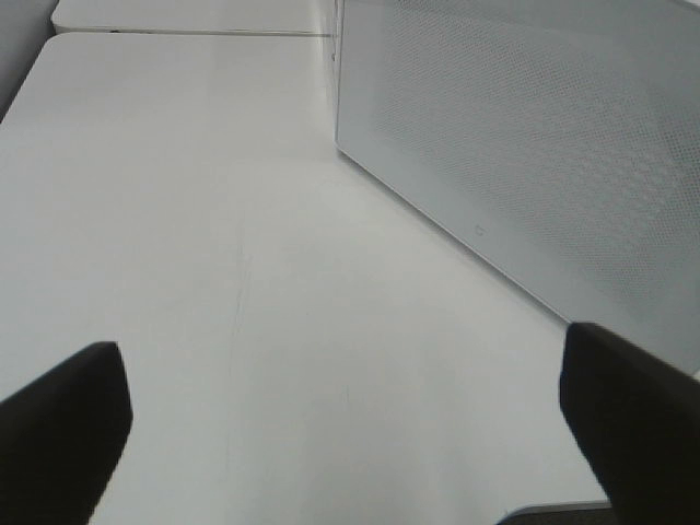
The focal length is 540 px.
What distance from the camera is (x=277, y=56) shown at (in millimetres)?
682

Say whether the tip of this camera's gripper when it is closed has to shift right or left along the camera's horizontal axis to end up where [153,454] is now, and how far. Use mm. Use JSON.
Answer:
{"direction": "left", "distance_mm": 127}

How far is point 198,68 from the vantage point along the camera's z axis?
0.656 meters

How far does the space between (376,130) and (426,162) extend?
6.1 centimetres

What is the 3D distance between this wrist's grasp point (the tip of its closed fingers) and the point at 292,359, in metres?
0.293

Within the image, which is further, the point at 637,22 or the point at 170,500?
the point at 170,500

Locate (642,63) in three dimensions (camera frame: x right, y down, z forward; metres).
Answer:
(0.156, -0.093, 0.289)

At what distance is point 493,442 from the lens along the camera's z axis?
1.218 feet

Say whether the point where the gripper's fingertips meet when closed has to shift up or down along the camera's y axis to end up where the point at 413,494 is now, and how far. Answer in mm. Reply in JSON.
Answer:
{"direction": "down", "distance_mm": 131}

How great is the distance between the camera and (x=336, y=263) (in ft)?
1.535

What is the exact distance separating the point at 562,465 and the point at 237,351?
24.0 cm

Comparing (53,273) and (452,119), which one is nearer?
(452,119)

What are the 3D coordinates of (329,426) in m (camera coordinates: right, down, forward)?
(-0.013, 0.129, 0.373)

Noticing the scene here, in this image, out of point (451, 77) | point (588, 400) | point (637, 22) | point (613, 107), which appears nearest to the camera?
point (588, 400)

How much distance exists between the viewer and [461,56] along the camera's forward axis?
14.89 inches

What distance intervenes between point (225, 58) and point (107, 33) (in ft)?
0.536

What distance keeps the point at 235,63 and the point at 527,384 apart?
49.6cm

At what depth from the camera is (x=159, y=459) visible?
354mm

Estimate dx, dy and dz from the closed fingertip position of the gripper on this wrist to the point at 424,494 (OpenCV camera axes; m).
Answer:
(0.049, 0.132, 0.226)

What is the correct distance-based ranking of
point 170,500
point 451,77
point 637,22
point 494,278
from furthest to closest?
point 494,278 > point 451,77 > point 170,500 > point 637,22

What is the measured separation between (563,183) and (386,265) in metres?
0.164

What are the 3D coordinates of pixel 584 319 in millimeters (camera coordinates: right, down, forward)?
(177, 61, 408)

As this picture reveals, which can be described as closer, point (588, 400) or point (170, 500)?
point (588, 400)

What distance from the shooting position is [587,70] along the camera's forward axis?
313 mm

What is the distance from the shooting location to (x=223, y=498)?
34.0 centimetres

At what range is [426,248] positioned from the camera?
0.482 meters

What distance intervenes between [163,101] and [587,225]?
465 millimetres
